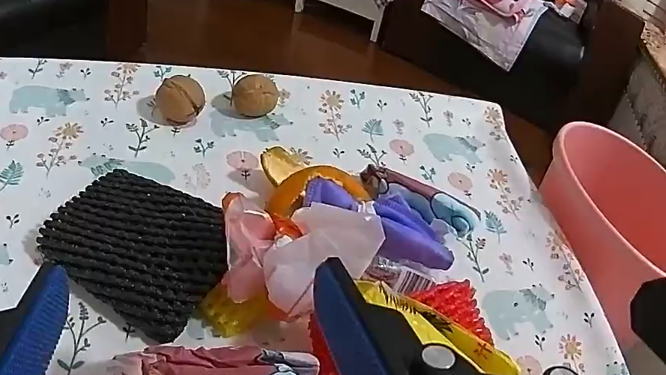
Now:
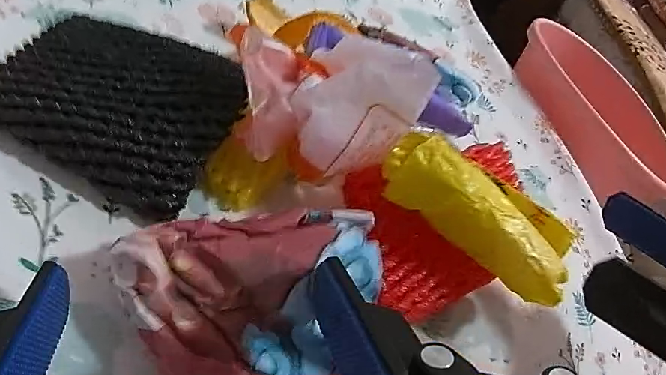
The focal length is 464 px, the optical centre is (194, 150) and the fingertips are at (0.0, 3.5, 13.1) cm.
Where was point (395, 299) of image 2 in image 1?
out of view
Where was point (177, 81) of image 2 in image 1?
[184, 236]
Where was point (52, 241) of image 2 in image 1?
[82, 349]
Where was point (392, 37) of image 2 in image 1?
[393, 176]
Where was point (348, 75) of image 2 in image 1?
[306, 239]
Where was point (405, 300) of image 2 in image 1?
out of view
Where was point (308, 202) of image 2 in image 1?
[285, 331]
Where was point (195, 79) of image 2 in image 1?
[198, 235]
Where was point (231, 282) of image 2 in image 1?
out of view
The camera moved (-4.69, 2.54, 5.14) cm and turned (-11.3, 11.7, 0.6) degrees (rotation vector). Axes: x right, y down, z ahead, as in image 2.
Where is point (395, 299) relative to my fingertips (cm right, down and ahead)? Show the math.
Same point in image 1: out of view, so can't triangulate
Depth ≈ 14.9 cm
Right of the camera ≈ 7.2 cm
Down from the camera ≈ 5.3 cm
Offset = (right, down, depth) - fingertips = (7.2, 5.3, 14.9) - (0.0, 3.5, 13.1) = (7.2, 1.8, 1.8) cm
If I closed now, would that point be between the fingertips? no
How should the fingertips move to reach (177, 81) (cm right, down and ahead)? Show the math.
Same point in image 1: (184, 236)
Lens distortion: small
Corrected for the turn = (184, 236) rotated by (11.3, -11.7, -0.6) degrees = (89, 145)
Parallax in x = 89 - 177 = -88 px
Pixels from centre = 89 - 194 = -105 px
Depth = (focal length · move right - pixels from centre · move ahead) / parallax = (464 · (-4.69) - (-105) · 5.14) / (-88) = (-2176.16 - (-539.7)) / (-88) = -1636.46 / (-88) = 18.6 cm
Right of the camera = (x - centre x) · depth / focal length = (177 - 194) · 18.6 / 464 = -0.7 cm
Down from the camera = (y - centre y) · depth / focal length = (81 - 150) · 18.6 / 464 = -2.8 cm
Offset = (right, down, depth) - fingertips = (-0.7, -2.8, 18.6) - (0.0, 3.5, 13.1) = (-0.7, -6.3, 5.5) cm
If I closed now, would that point be between the fingertips? no
